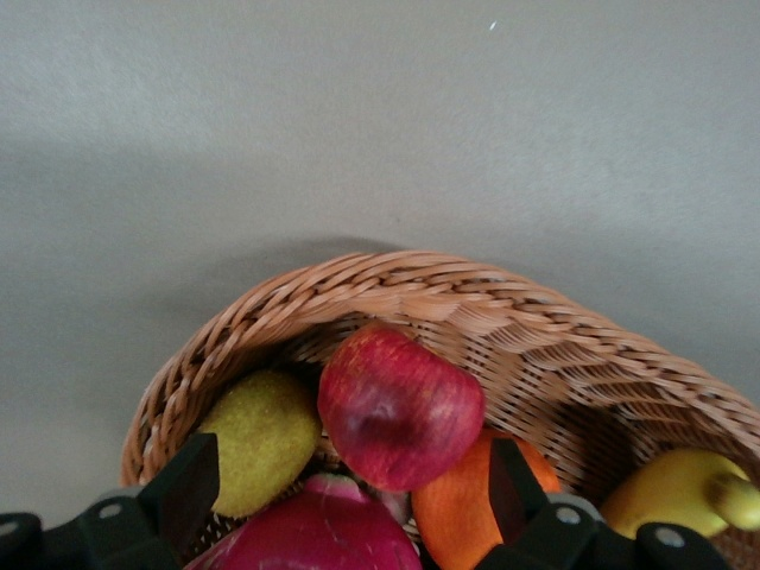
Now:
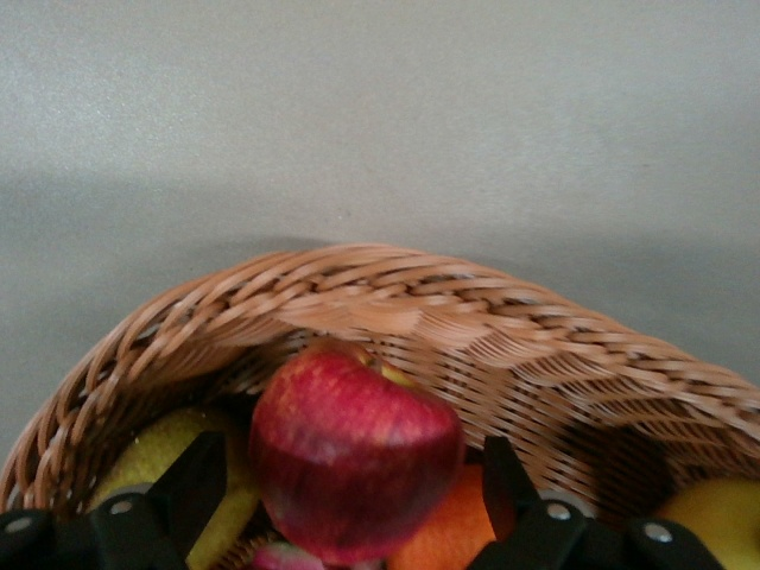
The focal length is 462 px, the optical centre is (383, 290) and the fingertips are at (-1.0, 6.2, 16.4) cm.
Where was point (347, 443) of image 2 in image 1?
[402, 395]
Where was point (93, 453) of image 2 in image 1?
[198, 399]
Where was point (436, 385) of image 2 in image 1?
[459, 363]
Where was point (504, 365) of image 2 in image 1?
[516, 350]
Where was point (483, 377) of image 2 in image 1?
[498, 359]
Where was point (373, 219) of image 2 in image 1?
[418, 225]
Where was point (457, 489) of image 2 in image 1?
[476, 443]
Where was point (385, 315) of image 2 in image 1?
[430, 305]
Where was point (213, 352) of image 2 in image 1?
[292, 326]
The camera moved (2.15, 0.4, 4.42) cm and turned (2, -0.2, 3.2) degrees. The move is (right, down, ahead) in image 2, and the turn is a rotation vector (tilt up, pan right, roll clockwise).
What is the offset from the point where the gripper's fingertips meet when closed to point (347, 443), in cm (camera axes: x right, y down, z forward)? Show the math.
Same point in image 1: (402, 395)
Lens distortion: small
Without the rotation = (402, 395) rotated by (-2, 0.2, -3.2) degrees = (410, 411)
Parallax in x = 410 - 347 = 63 px
Pixels from centre = 410 - 383 = 27 px
Depth = (focal length * move right - pixels from centre * move ahead) / parallax = (462 * 2.15 - 27 * 4.42) / 63 = (993.3 - 119.34) / 63 = 873.96 / 63 = 13.9 cm
Right of the camera = (x - centre x) * depth / focal length = (347 - 383) * 13.9 / 462 = -1.1 cm
Down from the camera = (y - centre y) * depth / focal length = (443 - 290) * 13.9 / 462 = 4.6 cm
Offset = (right, down, depth) - fingertips = (-1.1, 4.6, 13.9) - (-1.0, 6.2, 16.4) = (-0.1, -1.6, -2.5) cm
Would closing now pinch that exact spot? maybe
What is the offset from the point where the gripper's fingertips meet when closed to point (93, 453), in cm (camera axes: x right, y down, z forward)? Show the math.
Same point in image 1: (198, 399)
Lens distortion: small
Without the rotation = (198, 399) rotated by (-2, 0.2, -3.2) degrees = (205, 426)
Parallax in x = 205 - 93 = 112 px
Pixels from centre = 205 - 383 = -178 px
Depth = (focal length * move right - pixels from centre * move ahead) / parallax = (462 * 2.15 - (-178) * 4.42) / 112 = (993.3 - (-786.76)) / 112 = 1780.06 / 112 = 15.9 cm
Right of the camera = (x - centre x) * depth / focal length = (93 - 383) * 15.9 / 462 = -10.0 cm
Down from the camera = (y - centre y) * depth / focal length = (453 - 290) * 15.9 / 462 = 5.6 cm
Offset = (right, down, depth) - fingertips = (-10.0, 5.6, 15.9) - (-1.0, 6.2, 16.4) = (-9.0, -0.6, -0.5) cm
Would closing now pinch that exact spot? no
